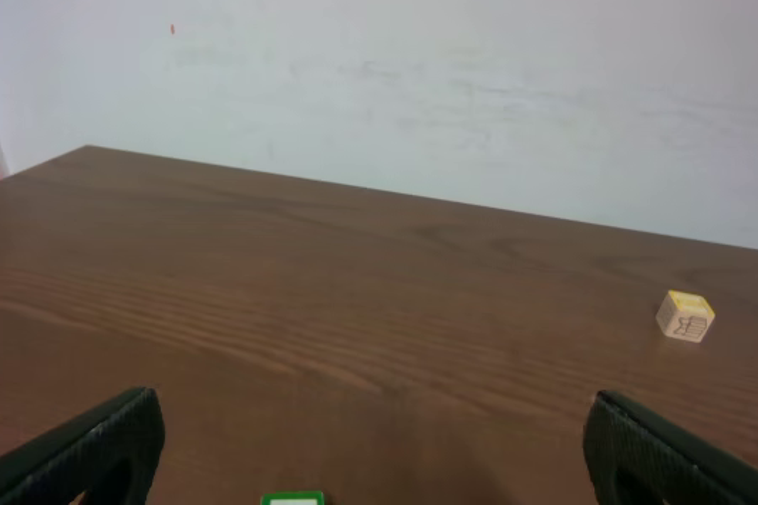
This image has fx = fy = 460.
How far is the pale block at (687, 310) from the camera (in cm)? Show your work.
True size ≈ 4.0 cm
Endpoints: (674, 337), (695, 295)
Size in the image = √((695 - 674)² + (337 - 295)²) = 47 px
Distance = focal length × true size / size in the image = 460 × 4.0 / 47 = 39.1 cm
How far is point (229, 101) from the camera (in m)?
0.621
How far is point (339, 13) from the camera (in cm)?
54.7
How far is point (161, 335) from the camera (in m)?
0.351
